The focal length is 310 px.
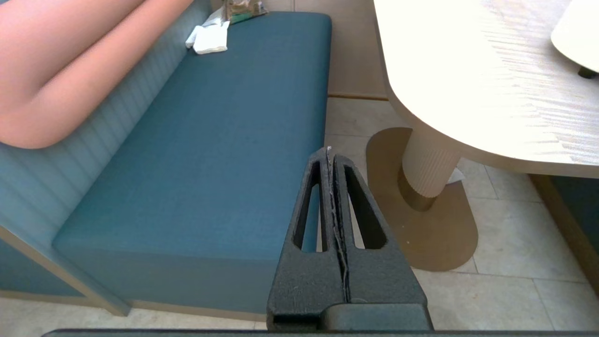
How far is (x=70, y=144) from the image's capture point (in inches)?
25.35

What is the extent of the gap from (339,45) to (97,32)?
1198 mm

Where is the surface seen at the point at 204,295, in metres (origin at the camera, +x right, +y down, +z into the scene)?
(-0.240, 0.306, 0.757)

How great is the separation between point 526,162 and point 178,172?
660 mm

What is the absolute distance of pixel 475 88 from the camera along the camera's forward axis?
441 mm

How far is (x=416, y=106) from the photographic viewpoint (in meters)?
0.406

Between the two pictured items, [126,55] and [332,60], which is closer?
[126,55]

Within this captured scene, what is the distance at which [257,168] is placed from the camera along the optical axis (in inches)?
28.65

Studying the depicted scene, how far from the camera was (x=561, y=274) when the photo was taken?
1.117 m

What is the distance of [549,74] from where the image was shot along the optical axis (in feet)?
1.552

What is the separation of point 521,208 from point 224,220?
50.76 inches

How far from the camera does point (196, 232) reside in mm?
610

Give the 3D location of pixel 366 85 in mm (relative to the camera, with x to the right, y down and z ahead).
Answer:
(371, -491, 1775)

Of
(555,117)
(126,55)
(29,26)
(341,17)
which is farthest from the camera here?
(341,17)

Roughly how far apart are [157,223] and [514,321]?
1132 millimetres

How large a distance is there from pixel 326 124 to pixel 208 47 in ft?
2.452

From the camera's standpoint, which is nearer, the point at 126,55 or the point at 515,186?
the point at 126,55

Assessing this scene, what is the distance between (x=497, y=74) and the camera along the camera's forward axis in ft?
1.539

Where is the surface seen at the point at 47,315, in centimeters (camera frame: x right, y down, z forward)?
(-76.4, 43.3, 91.6)

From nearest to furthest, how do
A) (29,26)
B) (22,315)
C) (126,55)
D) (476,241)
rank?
(29,26)
(126,55)
(22,315)
(476,241)

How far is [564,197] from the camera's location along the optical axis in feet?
4.040

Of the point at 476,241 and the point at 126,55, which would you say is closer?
the point at 126,55

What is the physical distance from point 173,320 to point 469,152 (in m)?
0.920
